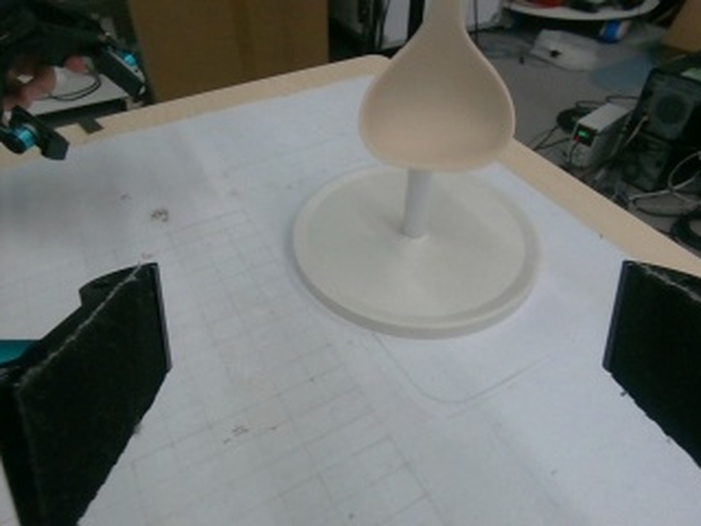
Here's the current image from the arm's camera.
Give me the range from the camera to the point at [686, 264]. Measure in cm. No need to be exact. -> 41 centimetres
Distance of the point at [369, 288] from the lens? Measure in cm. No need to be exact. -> 36 centimetres
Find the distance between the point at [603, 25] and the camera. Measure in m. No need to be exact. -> 2.62 metres
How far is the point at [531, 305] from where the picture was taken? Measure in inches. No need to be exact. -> 14 inches
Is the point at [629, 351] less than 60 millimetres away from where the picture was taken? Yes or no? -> no
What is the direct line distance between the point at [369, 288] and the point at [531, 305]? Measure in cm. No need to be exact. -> 12 centimetres
